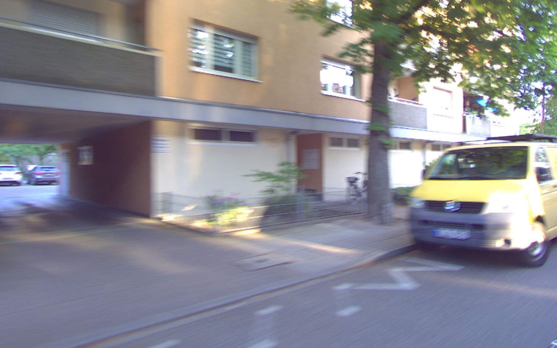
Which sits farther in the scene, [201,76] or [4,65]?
[201,76]

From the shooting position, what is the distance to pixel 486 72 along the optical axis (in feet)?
44.7

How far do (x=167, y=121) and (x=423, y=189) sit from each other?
6.48 m

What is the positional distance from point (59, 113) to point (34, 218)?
2844mm

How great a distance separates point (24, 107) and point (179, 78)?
12.0ft

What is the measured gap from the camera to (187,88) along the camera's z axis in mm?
9960

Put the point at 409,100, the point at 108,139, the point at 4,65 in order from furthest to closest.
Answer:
the point at 409,100 → the point at 108,139 → the point at 4,65

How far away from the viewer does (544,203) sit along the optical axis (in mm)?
5915

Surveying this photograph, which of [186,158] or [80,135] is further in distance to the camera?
[80,135]

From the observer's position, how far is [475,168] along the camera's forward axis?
7.74 metres

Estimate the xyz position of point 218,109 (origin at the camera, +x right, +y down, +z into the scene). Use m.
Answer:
(-1.60, -1.66, 9.82)

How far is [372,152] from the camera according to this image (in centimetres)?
945

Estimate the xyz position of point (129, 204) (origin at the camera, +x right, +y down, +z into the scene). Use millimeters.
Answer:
(-4435, 857, 10938)

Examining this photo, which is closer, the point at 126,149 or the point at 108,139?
the point at 126,149

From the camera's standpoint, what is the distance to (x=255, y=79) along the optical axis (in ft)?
37.6

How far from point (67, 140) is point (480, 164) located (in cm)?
1657

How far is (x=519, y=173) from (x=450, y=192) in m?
1.08

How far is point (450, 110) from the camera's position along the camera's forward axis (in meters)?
20.9

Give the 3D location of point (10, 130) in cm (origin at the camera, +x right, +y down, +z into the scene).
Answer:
(-897, -139, 1209)

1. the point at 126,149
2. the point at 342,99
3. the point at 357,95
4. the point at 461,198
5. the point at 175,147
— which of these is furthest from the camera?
the point at 357,95

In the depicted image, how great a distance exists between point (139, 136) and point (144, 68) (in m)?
2.13

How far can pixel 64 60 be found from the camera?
7.63 m

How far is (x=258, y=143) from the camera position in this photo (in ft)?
38.6
